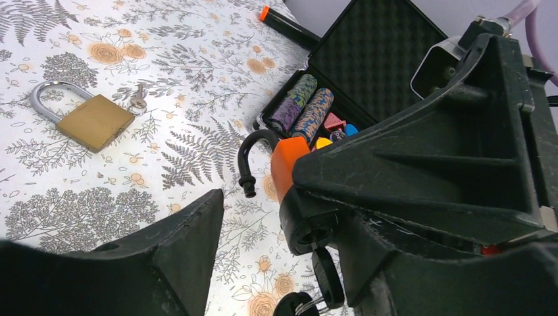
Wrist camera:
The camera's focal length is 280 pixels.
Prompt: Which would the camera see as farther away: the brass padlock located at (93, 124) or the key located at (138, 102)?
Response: I think the key.

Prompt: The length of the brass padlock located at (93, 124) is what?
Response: Roughly 4.2 inches.

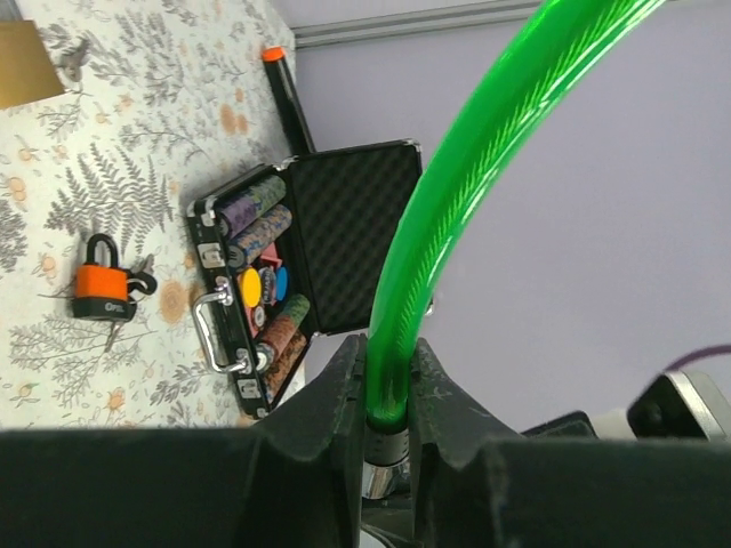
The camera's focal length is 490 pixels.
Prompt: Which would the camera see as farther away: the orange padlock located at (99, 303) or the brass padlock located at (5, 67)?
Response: I think the orange padlock.

